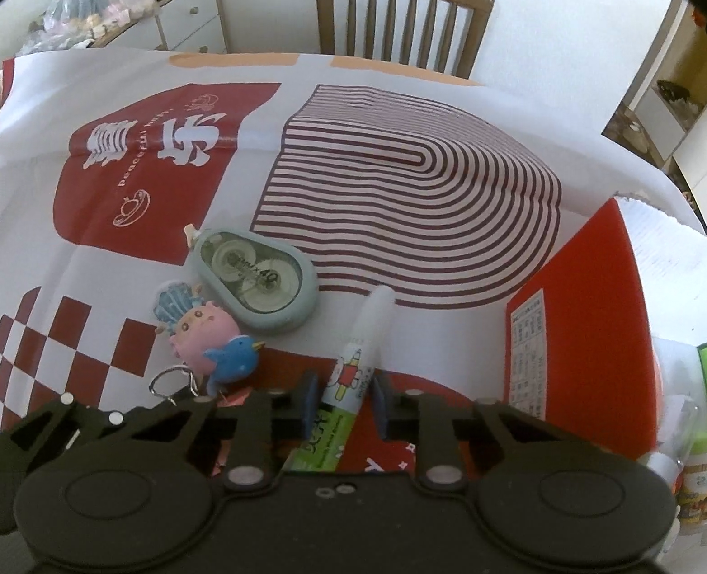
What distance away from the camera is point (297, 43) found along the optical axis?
82.1 centimetres

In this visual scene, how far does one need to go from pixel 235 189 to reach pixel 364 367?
0.160 metres

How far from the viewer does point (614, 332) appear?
0.090 meters

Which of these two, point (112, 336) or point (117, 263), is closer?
point (112, 336)

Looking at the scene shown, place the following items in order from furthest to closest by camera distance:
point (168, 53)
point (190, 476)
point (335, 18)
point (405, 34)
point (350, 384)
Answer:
point (405, 34) → point (335, 18) → point (168, 53) → point (350, 384) → point (190, 476)

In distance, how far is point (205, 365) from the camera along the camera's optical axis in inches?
5.77

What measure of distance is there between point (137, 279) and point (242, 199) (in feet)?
0.295

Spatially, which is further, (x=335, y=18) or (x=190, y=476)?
(x=335, y=18)

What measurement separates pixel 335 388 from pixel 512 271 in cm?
14.1

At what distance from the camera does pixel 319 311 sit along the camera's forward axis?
0.595ft

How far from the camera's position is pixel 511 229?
0.693 feet

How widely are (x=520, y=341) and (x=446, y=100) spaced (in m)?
0.240

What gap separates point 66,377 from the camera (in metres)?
0.155

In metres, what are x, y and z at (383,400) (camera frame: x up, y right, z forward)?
(-0.036, 0.010, 0.104)

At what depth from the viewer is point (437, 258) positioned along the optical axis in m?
0.200

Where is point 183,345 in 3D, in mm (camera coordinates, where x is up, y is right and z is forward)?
(-28, -83, 148)

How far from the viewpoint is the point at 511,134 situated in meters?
0.264

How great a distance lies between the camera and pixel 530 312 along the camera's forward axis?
0.515 feet

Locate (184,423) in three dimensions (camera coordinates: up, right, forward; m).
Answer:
(-0.037, -0.046, 0.078)

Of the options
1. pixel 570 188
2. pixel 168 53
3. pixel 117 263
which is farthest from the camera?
pixel 168 53

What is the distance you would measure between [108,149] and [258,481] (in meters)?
0.331

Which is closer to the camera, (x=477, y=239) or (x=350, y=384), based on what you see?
(x=350, y=384)

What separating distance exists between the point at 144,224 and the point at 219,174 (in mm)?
66
